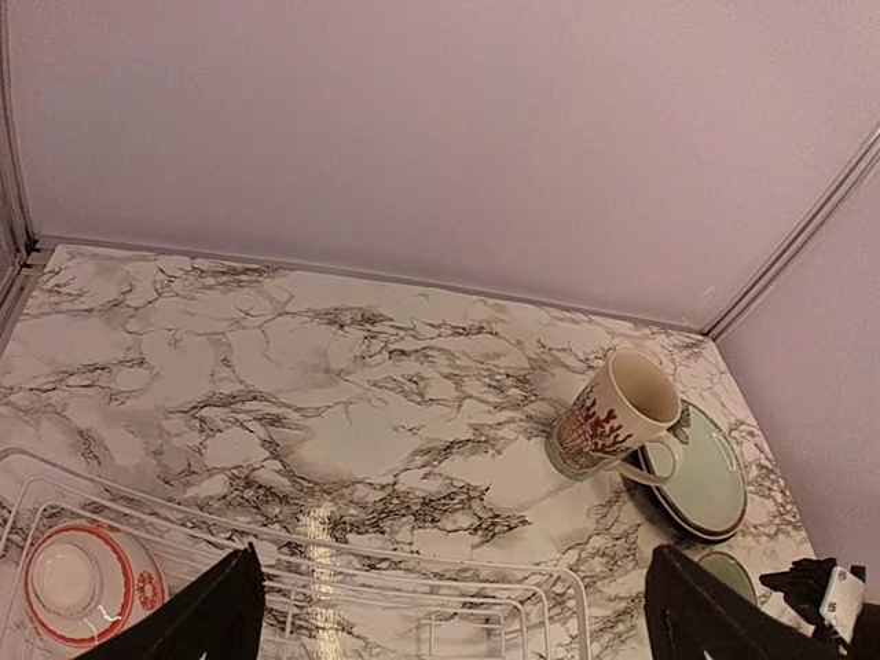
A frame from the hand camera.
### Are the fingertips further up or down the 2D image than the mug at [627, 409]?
Down

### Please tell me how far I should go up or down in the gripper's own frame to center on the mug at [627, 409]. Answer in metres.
Down 0.134 metres

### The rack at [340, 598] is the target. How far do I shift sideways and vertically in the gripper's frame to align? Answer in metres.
Left 0.088 metres / down 0.237 metres

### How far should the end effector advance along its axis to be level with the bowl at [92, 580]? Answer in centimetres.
Approx. 5.3 centimetres

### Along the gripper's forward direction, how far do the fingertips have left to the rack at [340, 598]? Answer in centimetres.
Approx. 14.6 centimetres

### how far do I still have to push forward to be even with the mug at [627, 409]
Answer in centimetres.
Approx. 27.0 centimetres

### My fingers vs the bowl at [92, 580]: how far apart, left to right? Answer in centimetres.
Left 21.3 centimetres

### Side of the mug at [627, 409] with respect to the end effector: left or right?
Right

